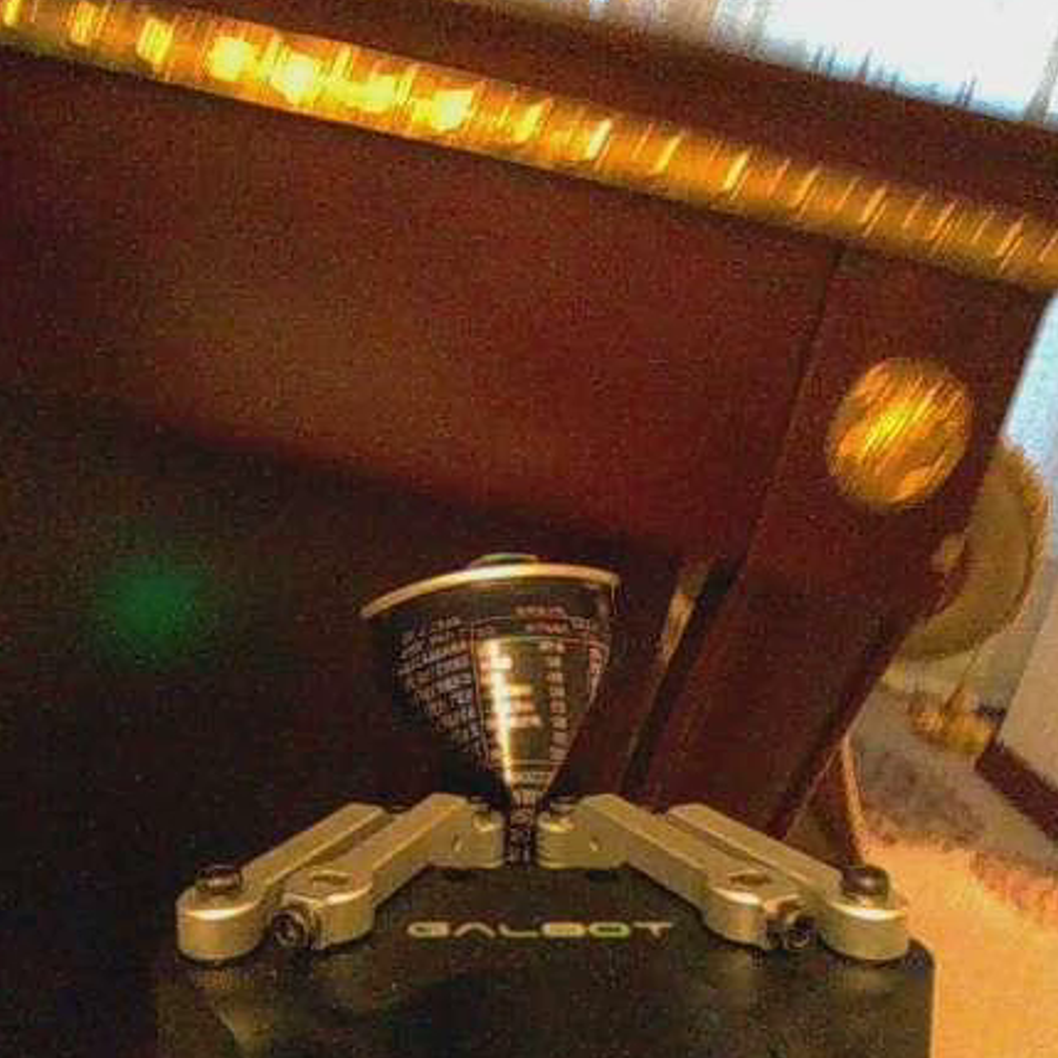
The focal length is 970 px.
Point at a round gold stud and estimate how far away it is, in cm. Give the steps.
Location: (896, 430)
Edges: (864, 505), (934, 363)
Size in pixels = √((934 − 864)² + (505 − 363)²) = 158 px
Real size ≈ 5.0 cm
Depth = focal length × real size ÷ size in pixels = 970 × 5.0 ÷ 158 = 30.7 cm
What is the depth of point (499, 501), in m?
0.34
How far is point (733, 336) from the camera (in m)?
0.32
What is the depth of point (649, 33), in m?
0.29
